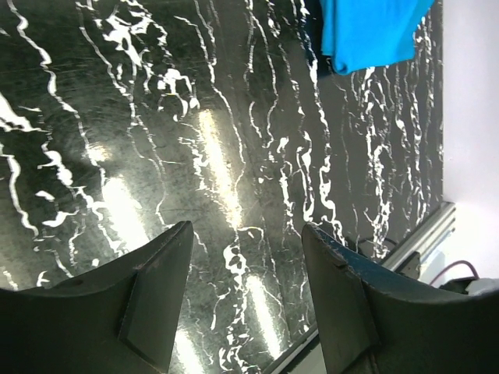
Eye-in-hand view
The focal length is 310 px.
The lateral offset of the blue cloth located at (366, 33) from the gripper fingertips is 146 millimeters right.
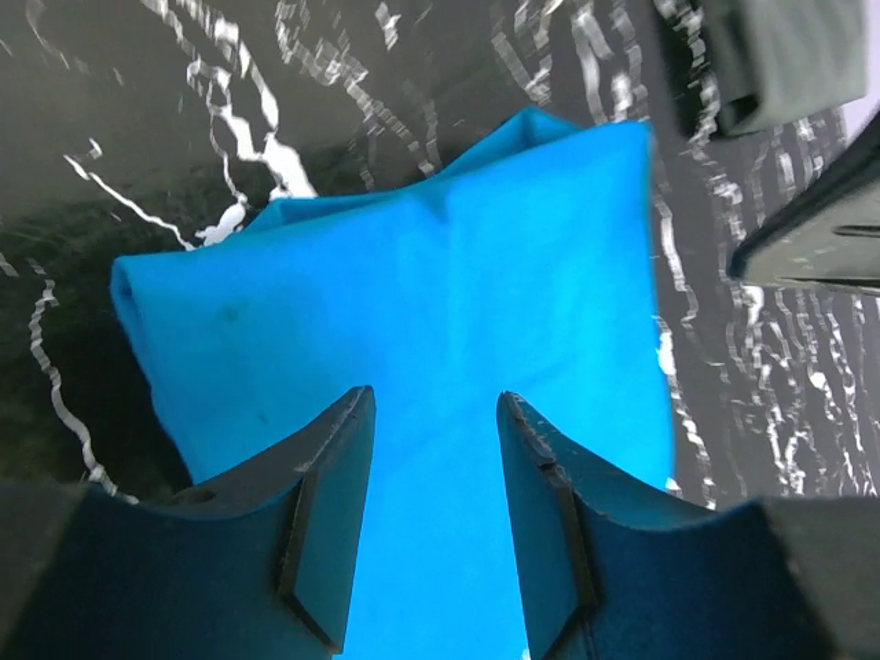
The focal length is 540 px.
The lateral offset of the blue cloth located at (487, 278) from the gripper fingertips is 19 millimeters right.
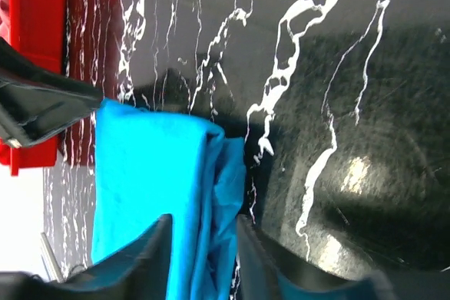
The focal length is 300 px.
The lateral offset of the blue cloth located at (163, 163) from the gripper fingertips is 29 millimeters left.
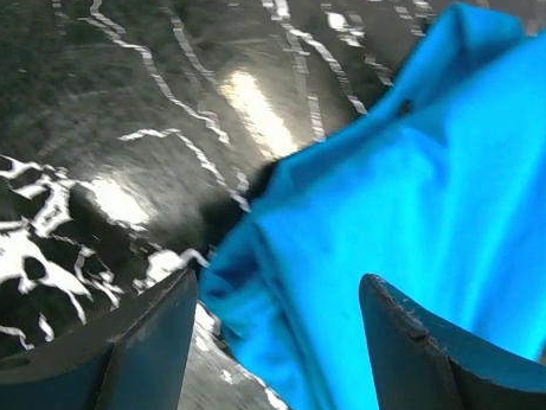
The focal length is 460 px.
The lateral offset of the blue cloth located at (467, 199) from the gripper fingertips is 91 millimeters right.
